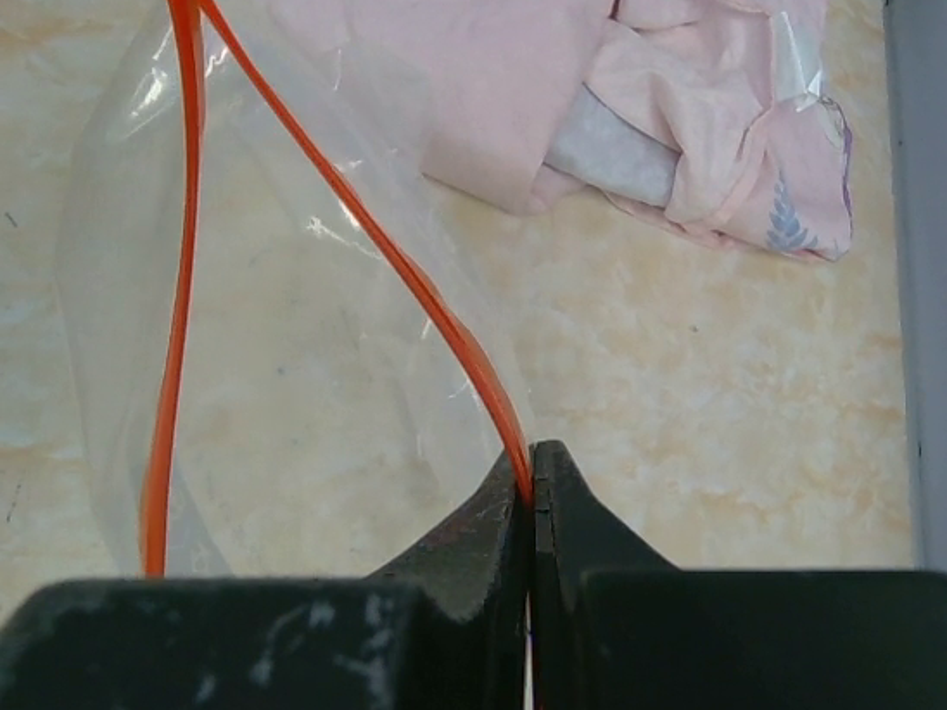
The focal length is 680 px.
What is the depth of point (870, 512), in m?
0.439
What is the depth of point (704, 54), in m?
0.411
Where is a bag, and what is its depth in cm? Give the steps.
Pixel: (317, 420)
Endpoints: (60, 289), (445, 226)
Span in pixels = sqrt((445 - 60)^2 + (289 - 226)^2) = 390 px
True span: about 18.1 cm
Distance from the camera = focal length * true span / span in pixels = 680 * 18.1 / 390 = 31.6 cm
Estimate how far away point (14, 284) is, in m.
0.295
